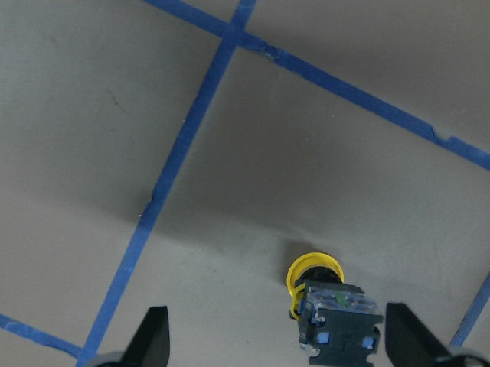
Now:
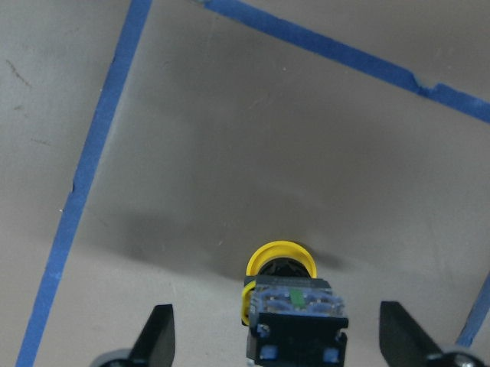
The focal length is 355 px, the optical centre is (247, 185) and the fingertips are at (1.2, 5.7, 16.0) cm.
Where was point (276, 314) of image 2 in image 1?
[331, 310]
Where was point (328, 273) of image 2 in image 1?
[353, 280]
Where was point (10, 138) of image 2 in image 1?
[104, 154]
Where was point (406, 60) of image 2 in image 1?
[428, 116]
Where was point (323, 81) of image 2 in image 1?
[361, 127]
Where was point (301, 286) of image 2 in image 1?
[342, 290]
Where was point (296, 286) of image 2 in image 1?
[338, 290]
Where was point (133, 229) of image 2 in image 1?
[198, 233]
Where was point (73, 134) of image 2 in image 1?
[157, 155]
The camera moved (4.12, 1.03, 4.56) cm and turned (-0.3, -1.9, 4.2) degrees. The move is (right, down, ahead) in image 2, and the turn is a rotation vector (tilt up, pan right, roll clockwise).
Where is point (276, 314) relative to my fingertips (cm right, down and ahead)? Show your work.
Match in image 1: (331, 310)
Lens distortion: small
Corrected for the turn = (331, 310) rotated by (0.3, 1.9, -4.2) degrees = (352, 302)
Shift in x = 352 - 276 = 76 px
Pixels from centre = 352 - 247 = 105 px
Depth = (focal length × move right - pixels from centre × move ahead) / shift = (355 × 4.12 - 105 × 4.56) / 76 = (1462.6 - 478.8) / 76 = 983.8 / 76 = 12.9 cm
Right of the camera = (x - centre x) × depth / focal length = (276 - 247) × 12.9 / 355 = 1.1 cm
Down from the camera = (y - centre y) × depth / focal length = (314 - 185) × 12.9 / 355 = 4.7 cm
From the fingertips = (right, down, depth) - fingertips = (1.1, 4.7, 12.9) - (1.2, 5.7, 16.0) = (-0.1, -1.0, -3.1) cm
Between the fingers? maybe
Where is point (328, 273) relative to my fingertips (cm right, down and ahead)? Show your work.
Match in image 1: (353, 280)
Lens distortion: small
Corrected for the turn = (353, 280) rotated by (0.3, 1.9, -4.2) degrees = (372, 271)
Shift in x = 372 - 328 = 44 px
Pixels from centre = 372 - 247 = 125 px
Depth = (focal length × move right - pixels from centre × move ahead) / shift = (355 × 4.12 - 125 × 4.56) / 44 = (1462.6 - 570) / 44 = 892.6 / 44 = 20.3 cm
Right of the camera = (x - centre x) × depth / focal length = (328 - 247) × 20.3 / 355 = 4.6 cm
Down from the camera = (y - centre y) × depth / focal length = (273 - 185) × 20.3 / 355 = 5.0 cm
From the fingertips = (right, down, depth) - fingertips = (4.6, 5.0, 20.3) - (1.2, 5.7, 16.0) = (3.4, -0.7, 4.3) cm
Between the fingers? no
